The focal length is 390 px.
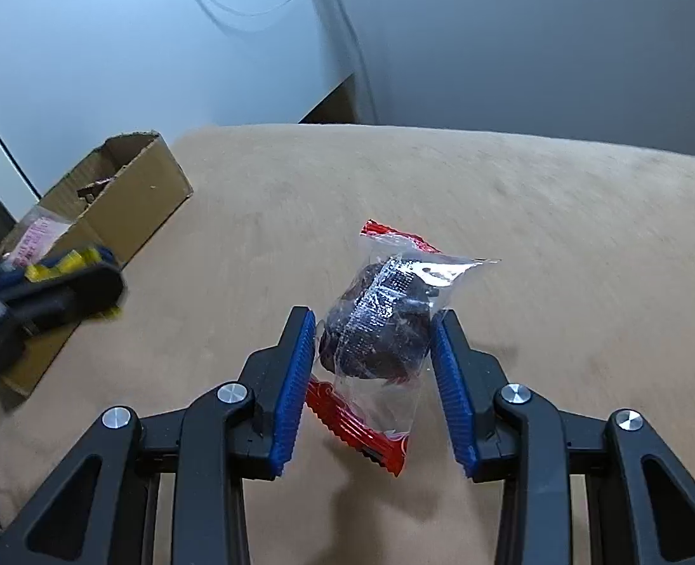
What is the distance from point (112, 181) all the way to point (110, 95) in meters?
0.211

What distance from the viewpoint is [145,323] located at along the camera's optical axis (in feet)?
0.797

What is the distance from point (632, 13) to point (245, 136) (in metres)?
0.578

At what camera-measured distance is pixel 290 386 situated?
89 millimetres

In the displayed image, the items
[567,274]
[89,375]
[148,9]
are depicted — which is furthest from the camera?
[148,9]

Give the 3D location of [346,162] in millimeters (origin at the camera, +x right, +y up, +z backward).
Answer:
(-1, 90, -285)

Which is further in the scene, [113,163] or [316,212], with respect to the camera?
[113,163]

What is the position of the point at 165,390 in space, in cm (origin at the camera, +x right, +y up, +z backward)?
(-10.3, -6.4, -20.1)

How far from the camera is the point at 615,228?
172mm

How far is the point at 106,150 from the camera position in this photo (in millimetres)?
384

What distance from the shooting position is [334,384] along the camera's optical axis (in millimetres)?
117

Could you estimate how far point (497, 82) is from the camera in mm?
589

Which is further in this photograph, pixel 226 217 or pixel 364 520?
pixel 226 217

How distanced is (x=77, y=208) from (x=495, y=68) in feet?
2.209

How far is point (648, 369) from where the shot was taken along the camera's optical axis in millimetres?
126

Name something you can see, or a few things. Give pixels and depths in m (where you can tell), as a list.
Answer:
- yellow packet (77,258): 0.131 m
- white cable (250,13)
- blanket (620,296): 0.151 m

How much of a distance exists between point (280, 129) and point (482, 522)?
35.6cm

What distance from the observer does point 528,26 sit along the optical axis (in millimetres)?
476
